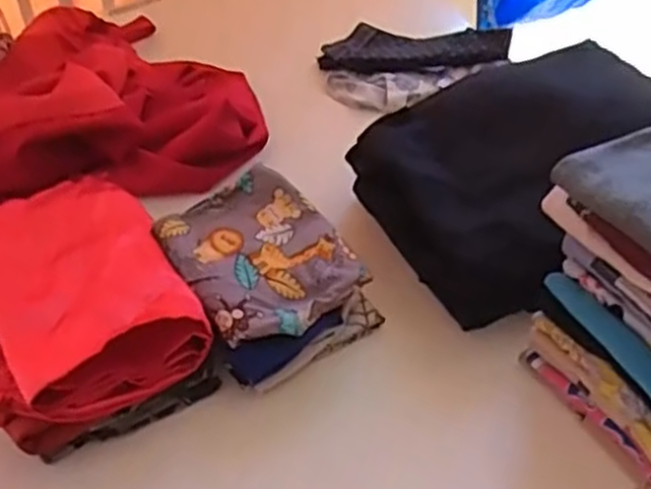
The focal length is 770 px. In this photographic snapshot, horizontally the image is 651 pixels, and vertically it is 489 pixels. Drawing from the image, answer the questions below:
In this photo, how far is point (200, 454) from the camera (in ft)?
2.15

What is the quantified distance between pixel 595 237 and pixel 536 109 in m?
0.27

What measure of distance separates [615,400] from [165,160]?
0.50 meters

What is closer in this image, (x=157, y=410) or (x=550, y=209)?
(x=550, y=209)

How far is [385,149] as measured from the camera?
0.74 metres

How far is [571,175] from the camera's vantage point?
52.8 cm

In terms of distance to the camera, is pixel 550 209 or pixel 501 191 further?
pixel 501 191

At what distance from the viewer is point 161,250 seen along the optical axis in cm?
67.5

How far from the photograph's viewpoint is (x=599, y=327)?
0.55 m

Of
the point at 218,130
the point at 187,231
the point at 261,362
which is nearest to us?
the point at 261,362

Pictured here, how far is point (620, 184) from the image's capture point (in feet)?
1.67

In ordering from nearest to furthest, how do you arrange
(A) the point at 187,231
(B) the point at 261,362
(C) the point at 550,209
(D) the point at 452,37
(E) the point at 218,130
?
(C) the point at 550,209
(B) the point at 261,362
(A) the point at 187,231
(E) the point at 218,130
(D) the point at 452,37

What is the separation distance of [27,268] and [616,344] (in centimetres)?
47.3

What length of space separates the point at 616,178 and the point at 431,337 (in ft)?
0.78

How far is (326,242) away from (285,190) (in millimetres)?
74

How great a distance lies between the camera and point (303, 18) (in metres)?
1.29

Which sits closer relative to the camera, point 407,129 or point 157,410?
point 157,410

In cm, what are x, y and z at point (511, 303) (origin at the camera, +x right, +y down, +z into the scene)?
(15.9, 5.0, 66.6)

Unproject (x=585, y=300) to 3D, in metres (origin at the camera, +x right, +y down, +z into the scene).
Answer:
(0.184, 0.039, 0.553)

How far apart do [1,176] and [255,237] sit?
1.032 ft

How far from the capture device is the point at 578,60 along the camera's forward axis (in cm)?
79.8

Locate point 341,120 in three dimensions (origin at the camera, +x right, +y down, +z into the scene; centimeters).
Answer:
(1.9, -14.7, 91.8)

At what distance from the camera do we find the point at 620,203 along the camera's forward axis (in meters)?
0.50
